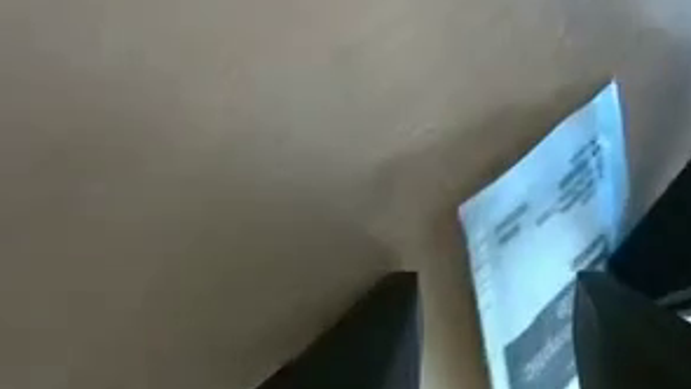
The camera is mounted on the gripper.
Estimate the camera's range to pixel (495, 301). 11.4cm
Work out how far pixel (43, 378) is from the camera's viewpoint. 7.7cm
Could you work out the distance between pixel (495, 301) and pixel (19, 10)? 7.5cm
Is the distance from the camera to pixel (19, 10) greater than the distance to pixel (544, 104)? No
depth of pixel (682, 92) 13.8cm
